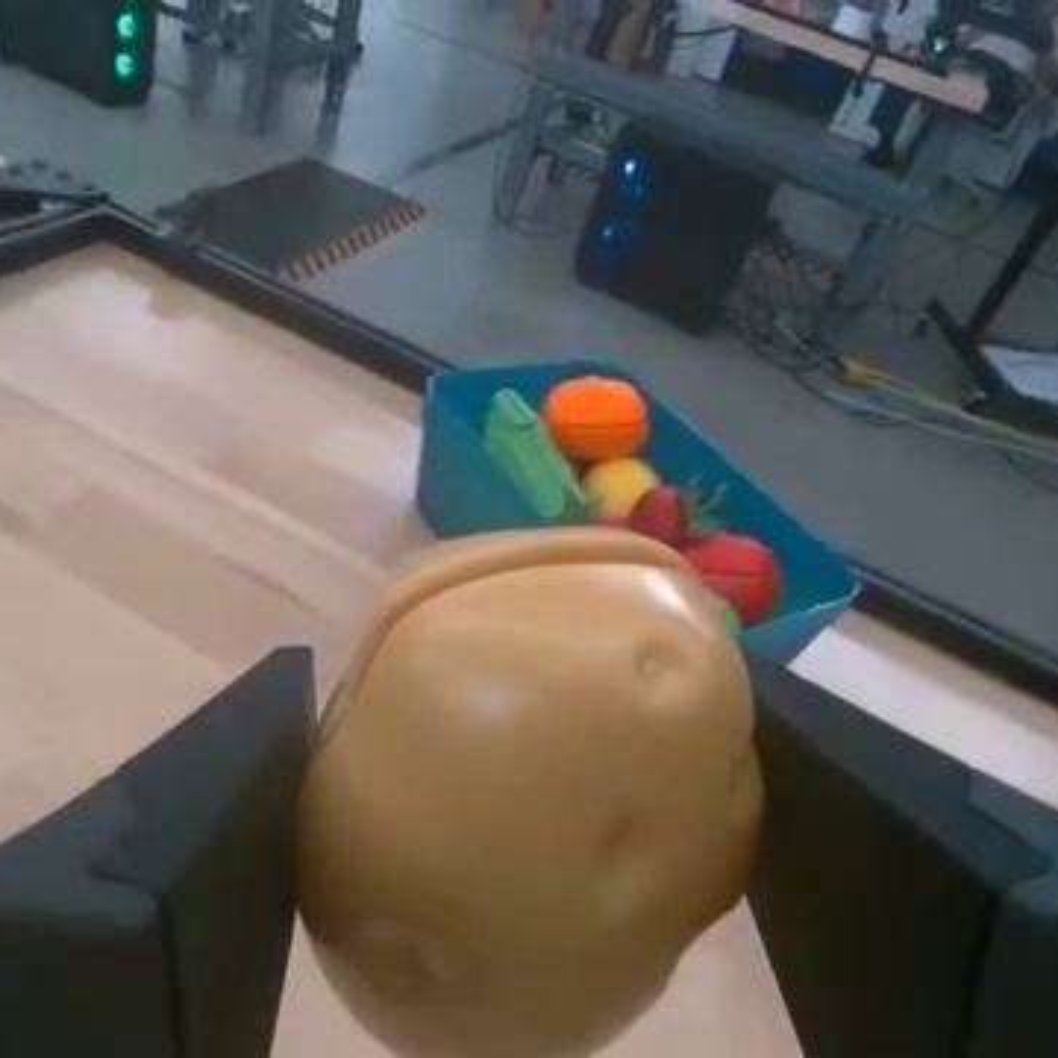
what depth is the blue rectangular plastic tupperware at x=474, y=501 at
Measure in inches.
17.3 in
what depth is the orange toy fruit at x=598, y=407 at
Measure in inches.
18.8 in
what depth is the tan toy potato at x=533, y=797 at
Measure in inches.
3.1 in
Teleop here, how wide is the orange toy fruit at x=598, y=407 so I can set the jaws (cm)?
5.2 cm
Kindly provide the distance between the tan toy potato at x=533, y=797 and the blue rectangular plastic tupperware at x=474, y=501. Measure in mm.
362 mm
